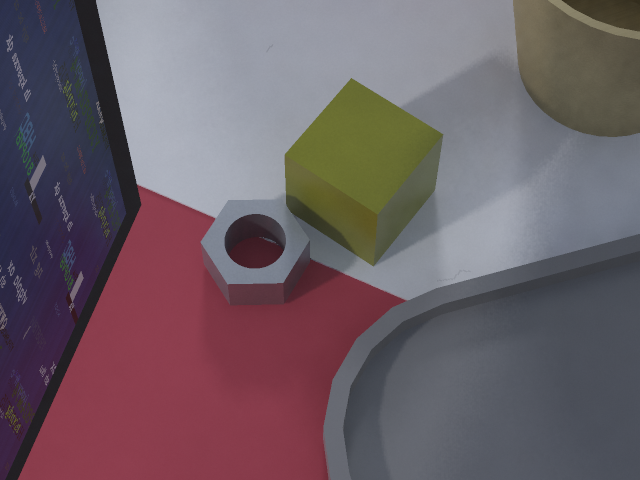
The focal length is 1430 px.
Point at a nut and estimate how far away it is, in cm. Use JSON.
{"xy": [250, 225], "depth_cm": 49.6}
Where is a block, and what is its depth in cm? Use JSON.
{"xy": [362, 171], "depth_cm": 47.2}
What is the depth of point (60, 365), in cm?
36.8
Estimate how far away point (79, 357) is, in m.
0.48
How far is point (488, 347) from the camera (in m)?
0.48
